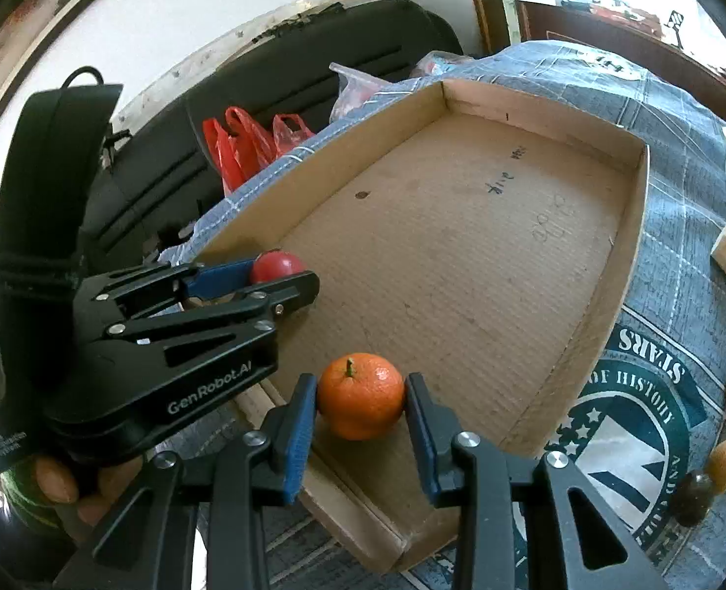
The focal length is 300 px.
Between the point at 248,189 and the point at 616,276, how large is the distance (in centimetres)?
27.1

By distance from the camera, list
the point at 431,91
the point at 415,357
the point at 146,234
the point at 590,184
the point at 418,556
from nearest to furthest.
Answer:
the point at 418,556, the point at 415,357, the point at 590,184, the point at 431,91, the point at 146,234

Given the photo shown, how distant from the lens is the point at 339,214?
20.8cm

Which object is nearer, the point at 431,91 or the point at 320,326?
the point at 320,326

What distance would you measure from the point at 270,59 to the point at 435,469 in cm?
112.8

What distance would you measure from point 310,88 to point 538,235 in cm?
97.5

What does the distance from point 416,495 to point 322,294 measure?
0.117 meters

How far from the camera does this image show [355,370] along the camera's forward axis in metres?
0.106

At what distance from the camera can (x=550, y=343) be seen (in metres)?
0.120

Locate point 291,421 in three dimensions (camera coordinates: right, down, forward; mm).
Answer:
(-21, 37, 82)

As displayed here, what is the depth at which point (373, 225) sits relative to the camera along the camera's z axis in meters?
0.191

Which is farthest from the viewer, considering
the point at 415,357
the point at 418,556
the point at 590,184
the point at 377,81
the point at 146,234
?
the point at 146,234

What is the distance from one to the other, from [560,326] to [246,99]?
3.464 ft

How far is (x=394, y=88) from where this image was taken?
0.302 m

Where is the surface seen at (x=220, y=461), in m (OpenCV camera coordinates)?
(-0.036, 0.042, 0.062)

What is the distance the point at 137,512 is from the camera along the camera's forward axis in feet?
0.138

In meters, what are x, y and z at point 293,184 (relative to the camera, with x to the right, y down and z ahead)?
(-0.049, -0.078, 0.202)

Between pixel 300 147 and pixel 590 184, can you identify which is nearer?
pixel 590 184

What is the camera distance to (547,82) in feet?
0.710

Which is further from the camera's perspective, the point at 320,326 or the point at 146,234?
the point at 146,234

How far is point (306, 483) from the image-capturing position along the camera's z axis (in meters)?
0.090

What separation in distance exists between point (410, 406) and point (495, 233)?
114mm

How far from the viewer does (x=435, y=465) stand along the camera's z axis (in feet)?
0.221
